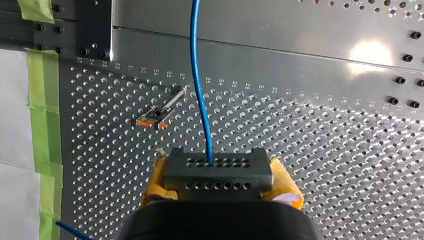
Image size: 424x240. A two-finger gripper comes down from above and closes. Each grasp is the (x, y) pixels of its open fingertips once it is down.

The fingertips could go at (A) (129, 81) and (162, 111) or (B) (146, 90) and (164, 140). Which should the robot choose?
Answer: B

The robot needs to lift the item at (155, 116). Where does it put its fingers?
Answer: [[126, 111], [186, 120]]

